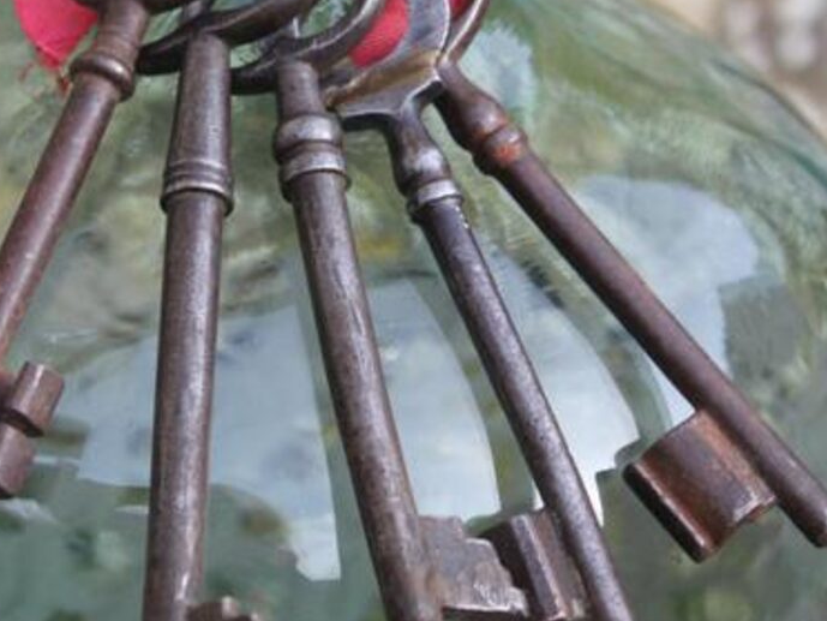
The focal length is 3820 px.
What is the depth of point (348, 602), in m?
0.602
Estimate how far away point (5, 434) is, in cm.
54.9
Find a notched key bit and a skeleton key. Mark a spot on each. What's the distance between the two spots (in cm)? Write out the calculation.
Notched key bit: at (699, 485), depth ≈ 57.4 cm
Skeleton key: at (187, 365), depth ≈ 54.8 cm
Offset in the image plane ≈ 7.9 cm
Depth offset = 57.4 - 54.8 = 2.6 cm
Total distance = √(offset in the image plane² + depth offset²) = √(7.9² + 2.6²) = 8.3 cm
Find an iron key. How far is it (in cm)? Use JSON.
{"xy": [479, 292], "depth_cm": 57.2}
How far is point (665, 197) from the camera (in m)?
0.655
